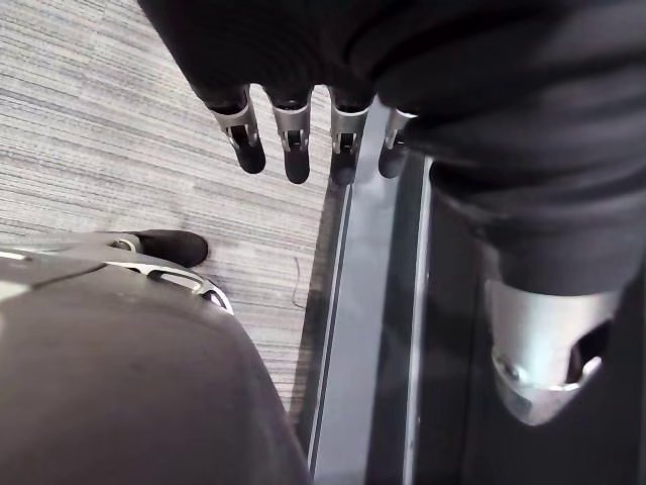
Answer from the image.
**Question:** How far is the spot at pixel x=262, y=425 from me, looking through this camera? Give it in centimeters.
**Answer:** That's 10.3 centimeters.

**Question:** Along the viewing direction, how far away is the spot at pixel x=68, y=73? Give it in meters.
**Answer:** Close to 0.486 meters.

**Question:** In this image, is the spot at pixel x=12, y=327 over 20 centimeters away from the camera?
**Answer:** no

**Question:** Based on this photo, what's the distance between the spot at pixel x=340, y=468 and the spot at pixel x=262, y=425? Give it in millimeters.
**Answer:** About 480 millimeters, straight-line.

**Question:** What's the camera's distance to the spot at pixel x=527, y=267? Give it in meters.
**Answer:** I'd estimate 0.069 meters.

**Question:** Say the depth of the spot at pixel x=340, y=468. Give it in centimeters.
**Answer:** Roughly 48.8 centimeters from the viewpoint.

